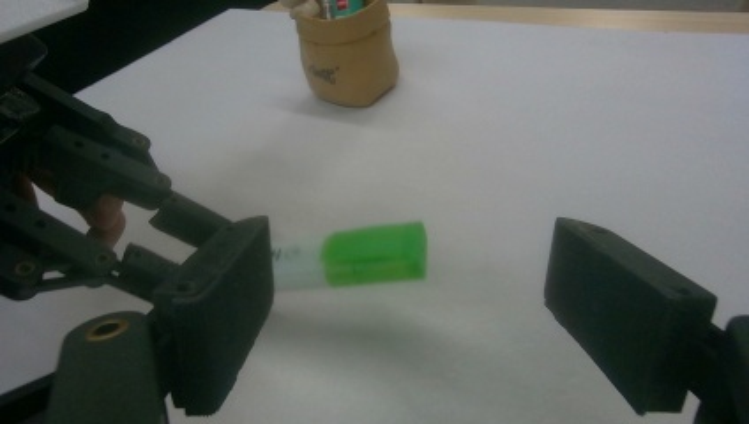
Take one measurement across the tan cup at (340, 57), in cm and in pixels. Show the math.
Physical span ≈ 7.8 cm
Edges: (302, 65), (391, 48)
Span in the image = √((391 - 302)² + (65 - 48)²) = 91 px
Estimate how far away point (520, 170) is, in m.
0.247
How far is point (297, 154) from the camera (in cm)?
30.5
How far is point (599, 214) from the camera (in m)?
0.212
